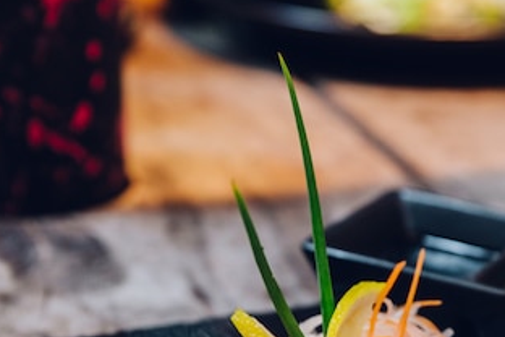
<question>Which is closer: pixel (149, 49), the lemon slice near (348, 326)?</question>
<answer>lemon slice near (348, 326)</answer>
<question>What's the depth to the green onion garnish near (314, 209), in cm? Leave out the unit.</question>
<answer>61.2</answer>
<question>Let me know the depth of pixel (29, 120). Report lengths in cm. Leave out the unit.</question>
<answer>82.0</answer>
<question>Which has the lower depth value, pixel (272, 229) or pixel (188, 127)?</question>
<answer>pixel (272, 229)</answer>
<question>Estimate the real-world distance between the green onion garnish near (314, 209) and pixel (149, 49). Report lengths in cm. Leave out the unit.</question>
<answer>58.6</answer>
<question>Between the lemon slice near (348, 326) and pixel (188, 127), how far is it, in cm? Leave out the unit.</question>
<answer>40.5</answer>
